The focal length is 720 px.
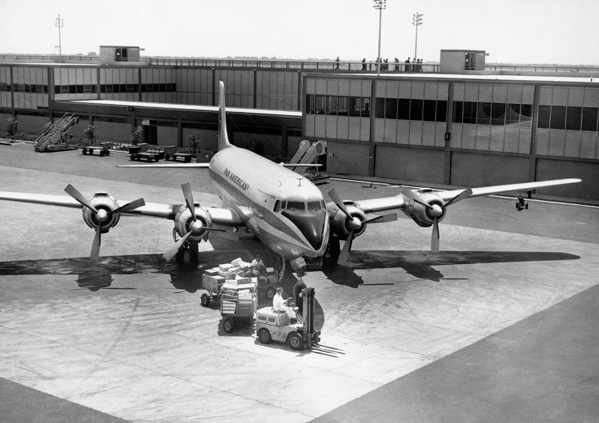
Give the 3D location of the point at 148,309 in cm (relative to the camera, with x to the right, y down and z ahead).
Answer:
(-688, 448, 3308)

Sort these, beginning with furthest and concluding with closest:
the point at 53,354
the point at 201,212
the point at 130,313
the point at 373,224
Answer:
the point at 373,224 → the point at 201,212 → the point at 130,313 → the point at 53,354

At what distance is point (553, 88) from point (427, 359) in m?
44.2

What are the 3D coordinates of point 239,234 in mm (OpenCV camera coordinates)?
(-3645, 1371, 43740)

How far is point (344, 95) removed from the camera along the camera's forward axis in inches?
3024

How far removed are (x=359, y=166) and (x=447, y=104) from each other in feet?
38.3

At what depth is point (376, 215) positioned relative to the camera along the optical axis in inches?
2170

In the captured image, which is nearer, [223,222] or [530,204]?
[223,222]

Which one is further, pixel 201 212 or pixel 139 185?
pixel 139 185

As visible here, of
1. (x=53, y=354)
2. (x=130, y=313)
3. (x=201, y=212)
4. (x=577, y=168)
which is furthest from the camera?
(x=577, y=168)

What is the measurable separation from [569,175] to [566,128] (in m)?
4.17

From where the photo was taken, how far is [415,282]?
126 ft

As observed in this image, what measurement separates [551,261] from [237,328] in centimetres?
2152

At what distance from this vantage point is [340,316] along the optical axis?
107 feet

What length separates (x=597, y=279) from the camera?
39.3 meters

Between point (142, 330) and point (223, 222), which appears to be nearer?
point (142, 330)

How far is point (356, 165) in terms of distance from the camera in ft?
252

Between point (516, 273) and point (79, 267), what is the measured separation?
2431 centimetres

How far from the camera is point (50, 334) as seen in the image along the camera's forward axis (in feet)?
97.2

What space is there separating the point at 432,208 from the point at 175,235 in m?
14.7

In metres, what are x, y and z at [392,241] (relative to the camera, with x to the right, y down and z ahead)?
(6.20, 2.02, 48.12)

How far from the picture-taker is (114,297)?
1373 inches

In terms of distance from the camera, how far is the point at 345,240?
43.3 m
